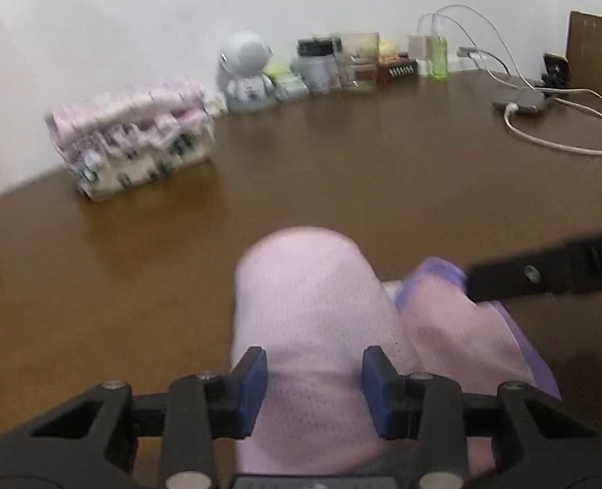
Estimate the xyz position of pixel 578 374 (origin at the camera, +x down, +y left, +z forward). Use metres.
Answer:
(0.068, -0.147, 0.186)

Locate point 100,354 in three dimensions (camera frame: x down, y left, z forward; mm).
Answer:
(67, 124, 239)

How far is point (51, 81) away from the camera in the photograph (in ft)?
1.803

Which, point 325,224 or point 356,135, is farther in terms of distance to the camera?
point 356,135

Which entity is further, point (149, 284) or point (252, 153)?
point (252, 153)

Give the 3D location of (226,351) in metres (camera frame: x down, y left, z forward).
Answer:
(0.060, 0.042, 0.234)

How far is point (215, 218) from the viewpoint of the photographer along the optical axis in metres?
0.373

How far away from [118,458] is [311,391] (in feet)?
0.303

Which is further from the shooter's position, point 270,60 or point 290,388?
point 270,60

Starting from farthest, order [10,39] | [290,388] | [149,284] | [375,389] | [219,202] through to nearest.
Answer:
1. [10,39]
2. [219,202]
3. [149,284]
4. [290,388]
5. [375,389]

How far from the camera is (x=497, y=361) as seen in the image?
7.91 inches

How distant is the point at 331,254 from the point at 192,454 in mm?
140

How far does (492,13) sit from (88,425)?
4.401ft

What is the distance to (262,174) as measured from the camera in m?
0.444

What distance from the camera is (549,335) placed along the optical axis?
0.213 metres

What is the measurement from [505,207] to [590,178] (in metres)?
0.143

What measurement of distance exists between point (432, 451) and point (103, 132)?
443 mm

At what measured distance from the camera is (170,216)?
385 mm

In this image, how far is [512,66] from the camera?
3.627 feet

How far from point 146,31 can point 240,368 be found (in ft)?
2.164

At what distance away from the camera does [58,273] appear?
0.325 m

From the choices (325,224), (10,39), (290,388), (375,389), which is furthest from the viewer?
(10,39)

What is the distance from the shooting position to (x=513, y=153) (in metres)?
0.438
